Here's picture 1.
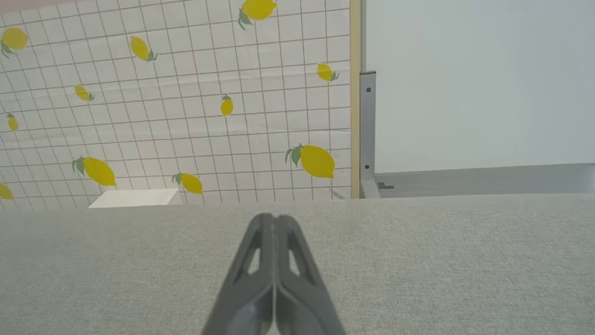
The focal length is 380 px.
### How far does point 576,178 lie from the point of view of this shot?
104.9cm

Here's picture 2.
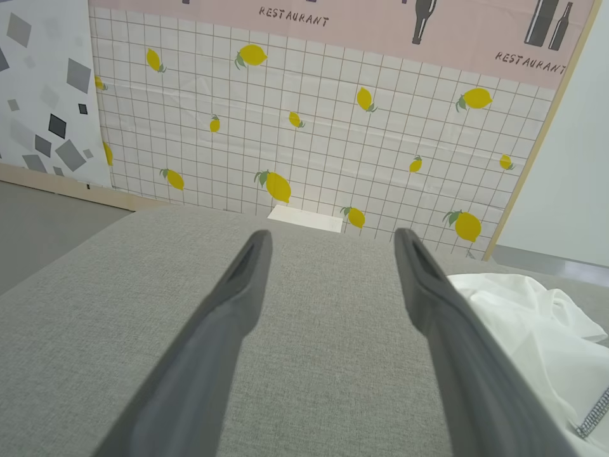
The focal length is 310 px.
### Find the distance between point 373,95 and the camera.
76.6cm

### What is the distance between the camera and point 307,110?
81.3cm

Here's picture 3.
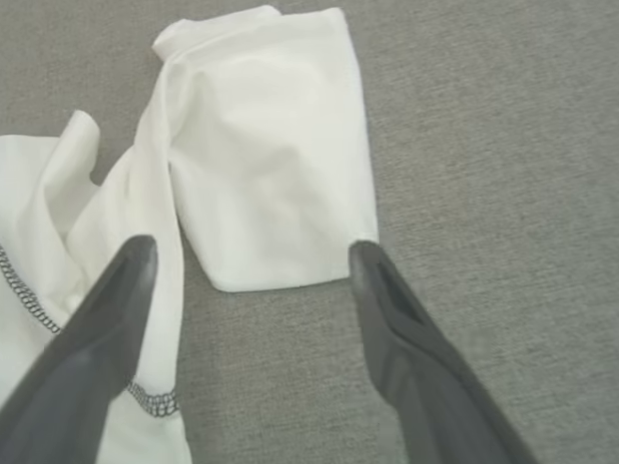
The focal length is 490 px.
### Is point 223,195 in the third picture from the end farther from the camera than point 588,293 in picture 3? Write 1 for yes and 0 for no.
1

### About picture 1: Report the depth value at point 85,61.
83.3cm

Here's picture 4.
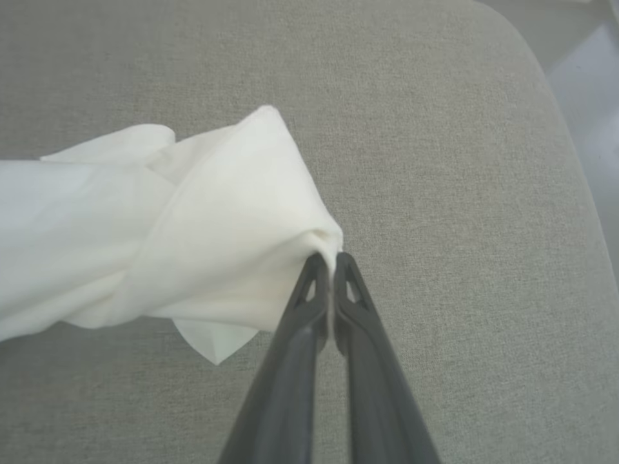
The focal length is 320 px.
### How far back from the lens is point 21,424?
14.7cm

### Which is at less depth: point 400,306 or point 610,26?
point 400,306

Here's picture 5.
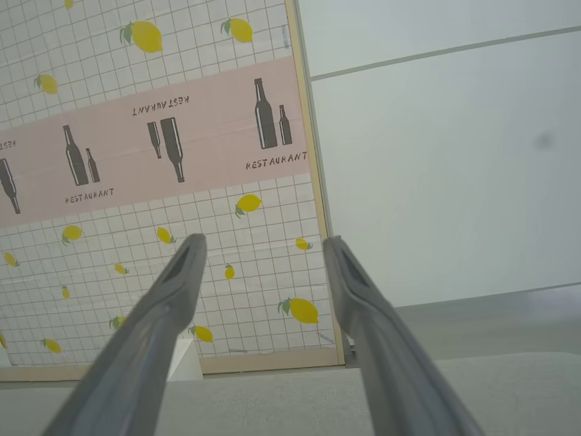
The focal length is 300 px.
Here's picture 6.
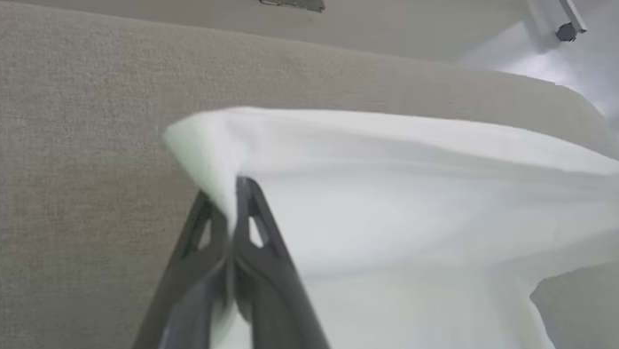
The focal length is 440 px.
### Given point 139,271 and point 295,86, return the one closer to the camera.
point 139,271

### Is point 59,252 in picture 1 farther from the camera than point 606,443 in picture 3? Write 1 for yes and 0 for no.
1

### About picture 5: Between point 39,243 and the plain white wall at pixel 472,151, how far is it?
136.5cm

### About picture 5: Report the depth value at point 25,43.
74.7cm

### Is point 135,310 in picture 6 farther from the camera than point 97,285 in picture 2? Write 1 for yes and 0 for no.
0

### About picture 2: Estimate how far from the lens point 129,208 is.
105.9cm

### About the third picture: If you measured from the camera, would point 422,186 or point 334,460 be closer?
point 334,460

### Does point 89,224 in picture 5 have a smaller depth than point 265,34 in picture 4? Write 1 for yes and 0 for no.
0

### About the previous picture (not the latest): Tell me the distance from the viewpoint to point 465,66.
88.4cm

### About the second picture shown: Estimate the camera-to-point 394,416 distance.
21.5cm

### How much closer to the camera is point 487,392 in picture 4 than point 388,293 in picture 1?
10.2cm

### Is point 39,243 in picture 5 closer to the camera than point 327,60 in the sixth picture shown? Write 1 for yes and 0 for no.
0

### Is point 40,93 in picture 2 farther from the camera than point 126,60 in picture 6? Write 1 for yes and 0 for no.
1

